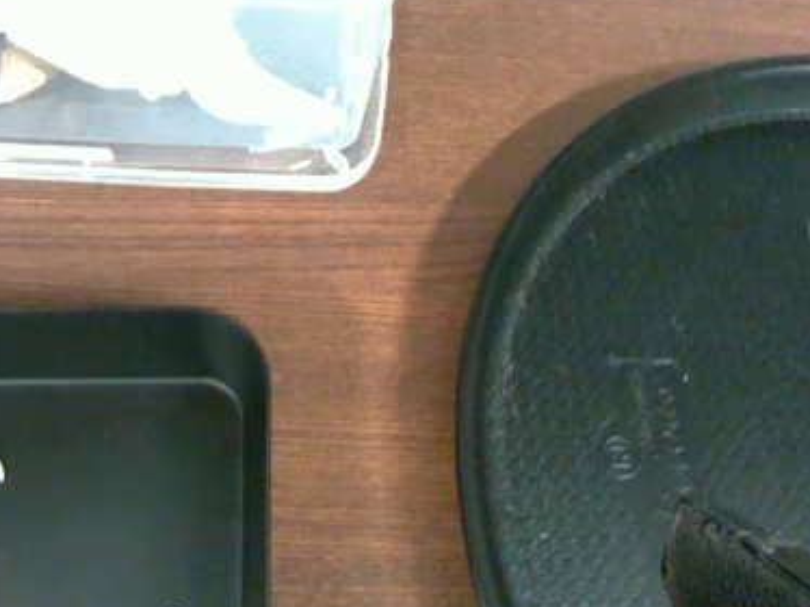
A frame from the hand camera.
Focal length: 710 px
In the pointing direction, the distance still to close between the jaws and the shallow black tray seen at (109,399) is 13.1 cm.
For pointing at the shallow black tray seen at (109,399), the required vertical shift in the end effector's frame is down.
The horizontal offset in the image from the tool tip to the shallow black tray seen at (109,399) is 7.6 cm left.
